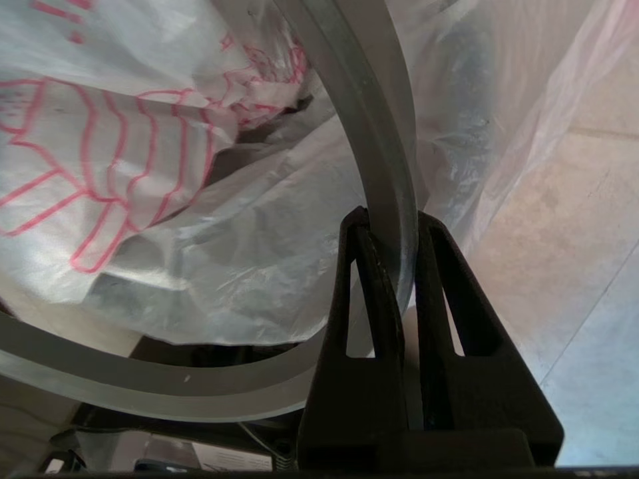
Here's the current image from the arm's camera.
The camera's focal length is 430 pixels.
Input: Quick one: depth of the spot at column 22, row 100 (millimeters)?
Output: Its depth is about 183 mm.
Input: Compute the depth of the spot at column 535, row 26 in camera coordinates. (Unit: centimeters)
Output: Roughly 31.5 cm from the viewpoint.
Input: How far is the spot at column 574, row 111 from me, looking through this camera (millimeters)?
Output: The depth is 366 mm.
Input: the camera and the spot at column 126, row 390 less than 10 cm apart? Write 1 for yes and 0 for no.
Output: 0
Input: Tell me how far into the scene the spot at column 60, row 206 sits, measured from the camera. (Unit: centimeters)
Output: Estimated at 19.9 cm.
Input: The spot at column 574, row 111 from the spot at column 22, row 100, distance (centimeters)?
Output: 39.9 cm or so.
